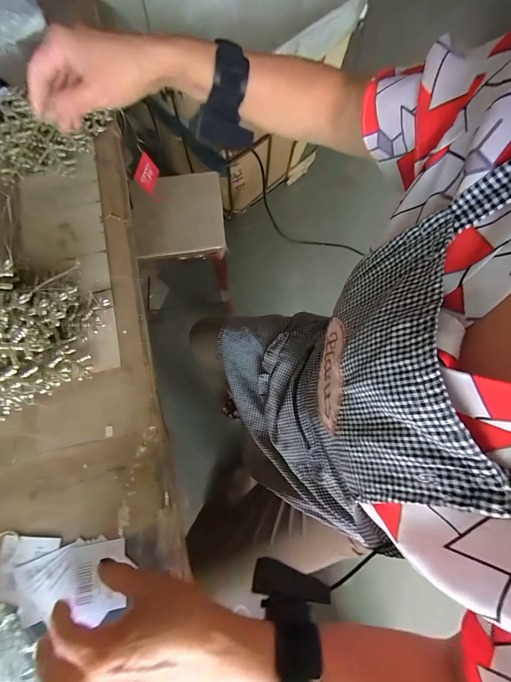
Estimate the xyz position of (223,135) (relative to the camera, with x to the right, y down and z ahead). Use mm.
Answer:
(-36, -234, 331)

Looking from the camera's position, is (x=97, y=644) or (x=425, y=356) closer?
(x=425, y=356)

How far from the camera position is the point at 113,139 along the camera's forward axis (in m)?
0.47

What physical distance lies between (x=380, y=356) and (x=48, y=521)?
0.36 metres

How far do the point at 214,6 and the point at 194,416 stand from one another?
5.668 ft

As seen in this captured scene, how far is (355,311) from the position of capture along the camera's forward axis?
10.79 inches

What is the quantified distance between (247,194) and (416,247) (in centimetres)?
106.8

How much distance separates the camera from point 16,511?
0.30 m

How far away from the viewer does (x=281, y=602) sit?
0.26 m

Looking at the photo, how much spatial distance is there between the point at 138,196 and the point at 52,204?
0.31m

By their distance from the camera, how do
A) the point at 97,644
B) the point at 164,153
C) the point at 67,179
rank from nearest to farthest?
1. the point at 97,644
2. the point at 67,179
3. the point at 164,153

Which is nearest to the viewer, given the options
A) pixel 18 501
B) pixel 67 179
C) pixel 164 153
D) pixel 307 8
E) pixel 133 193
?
pixel 18 501

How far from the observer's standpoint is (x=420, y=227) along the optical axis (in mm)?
218

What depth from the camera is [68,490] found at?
0.31 metres

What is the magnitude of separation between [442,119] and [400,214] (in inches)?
2.81

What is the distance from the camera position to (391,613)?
0.55m

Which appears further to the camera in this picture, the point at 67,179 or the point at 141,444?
the point at 67,179

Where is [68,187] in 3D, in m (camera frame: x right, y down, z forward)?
(-0.279, -0.229, 0.433)

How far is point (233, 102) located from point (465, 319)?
31.5cm

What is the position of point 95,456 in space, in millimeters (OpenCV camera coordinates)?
(-174, 126, 317)

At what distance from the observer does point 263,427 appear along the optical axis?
0.53 m

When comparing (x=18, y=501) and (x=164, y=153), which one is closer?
(x=18, y=501)

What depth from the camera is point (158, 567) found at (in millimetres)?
280
